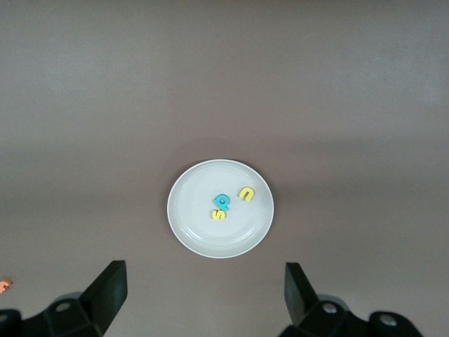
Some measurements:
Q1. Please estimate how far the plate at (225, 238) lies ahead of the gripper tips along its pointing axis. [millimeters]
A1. 367 millimeters.

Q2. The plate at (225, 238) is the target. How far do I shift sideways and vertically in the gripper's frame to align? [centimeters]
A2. Right by 1.3 centimeters; down by 12.1 centimeters.

